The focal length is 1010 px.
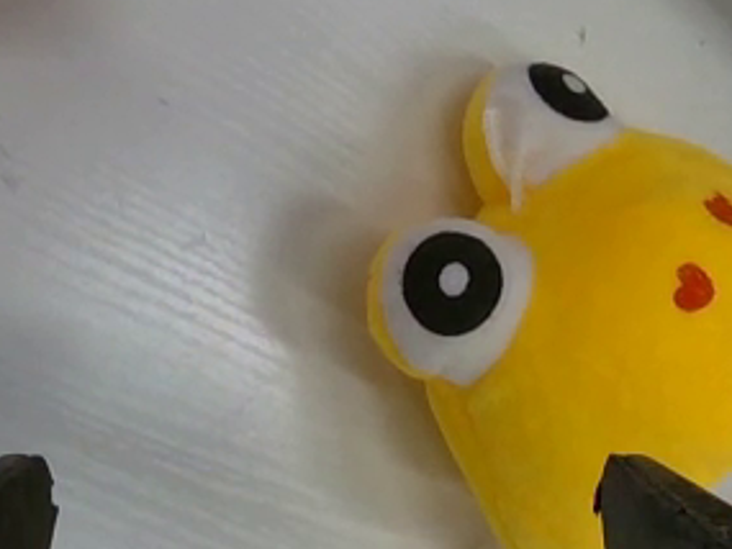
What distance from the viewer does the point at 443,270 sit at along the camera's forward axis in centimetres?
22.7

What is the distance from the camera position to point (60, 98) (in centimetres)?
22.2

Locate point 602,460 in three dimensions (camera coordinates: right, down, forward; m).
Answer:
(0.054, 0.042, 0.226)

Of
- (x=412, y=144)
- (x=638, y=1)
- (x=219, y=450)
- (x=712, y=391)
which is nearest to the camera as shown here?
(x=712, y=391)

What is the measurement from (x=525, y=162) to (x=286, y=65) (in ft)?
0.21

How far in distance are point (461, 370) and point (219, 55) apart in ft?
0.30

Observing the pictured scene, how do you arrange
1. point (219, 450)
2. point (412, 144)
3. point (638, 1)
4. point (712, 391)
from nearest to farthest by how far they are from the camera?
point (712, 391), point (219, 450), point (412, 144), point (638, 1)

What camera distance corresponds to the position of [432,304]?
226 mm

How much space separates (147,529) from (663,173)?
0.15 meters

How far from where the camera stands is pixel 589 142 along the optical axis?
252 mm

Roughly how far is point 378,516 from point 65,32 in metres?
0.15

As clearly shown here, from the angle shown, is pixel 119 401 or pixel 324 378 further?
pixel 324 378

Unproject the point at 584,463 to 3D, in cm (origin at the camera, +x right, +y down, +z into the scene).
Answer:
(5.0, 4.3, 22.7)

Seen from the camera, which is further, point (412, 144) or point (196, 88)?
point (412, 144)

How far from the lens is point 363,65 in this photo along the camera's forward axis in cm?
26.2

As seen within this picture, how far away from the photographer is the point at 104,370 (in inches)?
9.08

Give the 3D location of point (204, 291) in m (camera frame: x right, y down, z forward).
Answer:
(-0.039, 0.004, 0.243)

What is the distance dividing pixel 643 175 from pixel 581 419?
6.2 centimetres

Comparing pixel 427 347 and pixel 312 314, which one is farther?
pixel 312 314

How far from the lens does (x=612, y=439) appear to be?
0.735 feet

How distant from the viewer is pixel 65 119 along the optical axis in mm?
222

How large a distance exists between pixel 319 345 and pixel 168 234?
5.0 cm

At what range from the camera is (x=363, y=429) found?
27.0 cm
